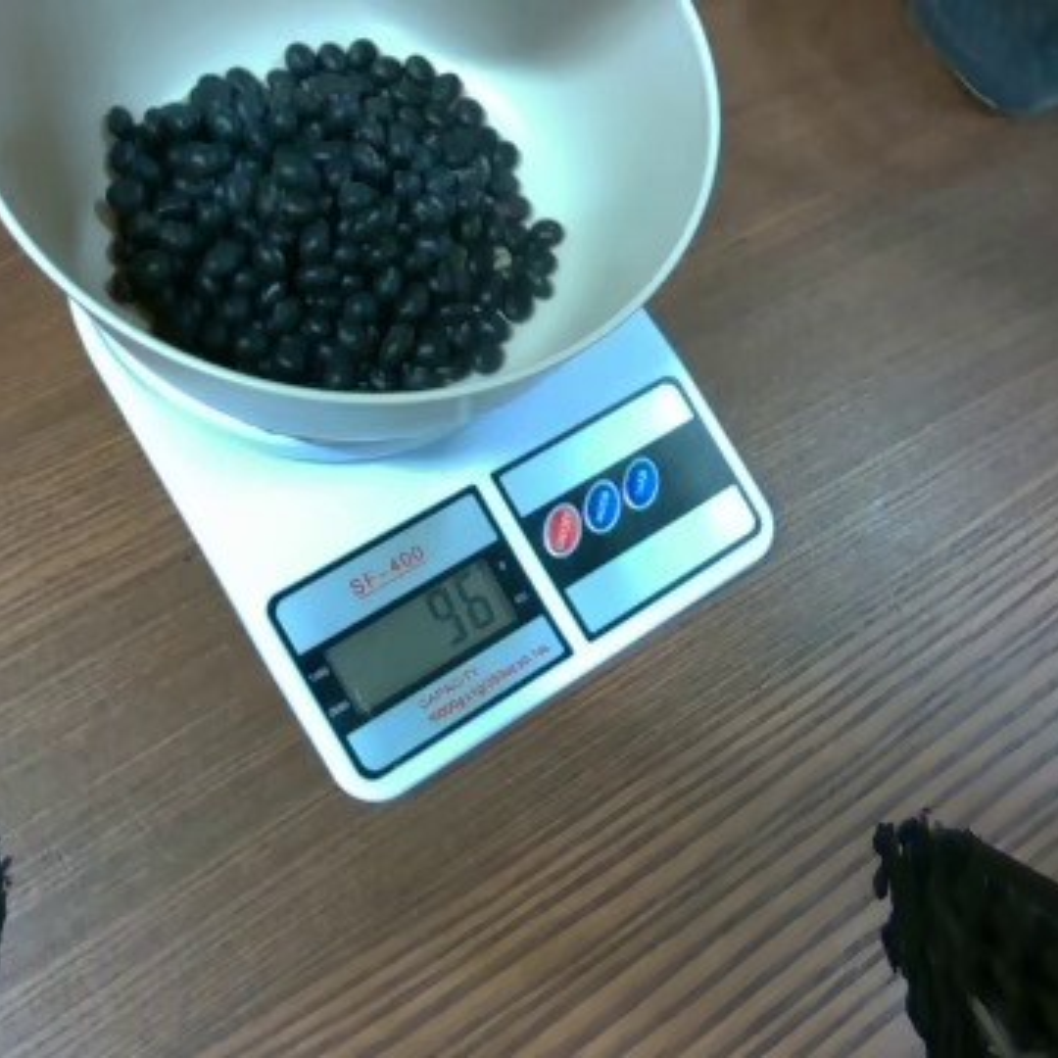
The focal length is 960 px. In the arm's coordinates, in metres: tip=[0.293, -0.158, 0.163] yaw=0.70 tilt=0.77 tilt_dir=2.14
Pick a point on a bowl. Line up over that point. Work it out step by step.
Bowl: pixel (592, 77)
Going straight down, the gripper lands at: (378, 843)
Gap right in the picture ≈ 0.047 m
Gap up in the picture ≈ 0.200 m
Picture right, in the arm's axes = (cos(yaw), sin(yaw)) = (cos(0.70), sin(0.70)) = (0.765, 0.644)
Picture up, in the arm's axes = (-sin(yaw), cos(yaw)) = (-0.644, 0.765)
Move = gap right * picture right + gap up * picture up = 0.047 * (0.765, 0.644) + 0.200 * (-0.644, 0.765) = (-0.093, 0.183) m
New position = tip + move = (0.293, -0.158) + (-0.093, 0.183) = (0.200, 0.025) m
Length of the move = sqrt((-0.093)^2 + 0.183^2) = 0.205 m
Lined up before moving (within 0.02 m)? 0.205 >= 0.02, so no
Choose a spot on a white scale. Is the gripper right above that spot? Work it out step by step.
White scale: pixel (448, 571)
Going straight down, the gripper lands at: (378, 843)
Gap right in the picture ≈ 0.016 m
Gap up in the picture ≈ 0.073 m
Picture right, in the arm's axes = (cos(yaw), sin(yaw)) = (cos(0.70), sin(0.70)) = (0.765, 0.644)
Picture up, in the arm's axes = (-sin(yaw), cos(yaw)) = (-0.644, 0.765)
Move = gap right * picture right + gap up * picture up = 0.016 * (0.765, 0.644) + 0.073 * (-0.644, 0.765) = (-0.035, 0.066) m
New position = tip + move = (0.293, -0.158) + (-0.035, 0.066) = (0.258, -0.092) m
Length of the move = sqrt((-0.035)^2 + 0.066^2) = 0.075 m
Lined up (within 0.02 m)? 0.075 >= 0.02, so no
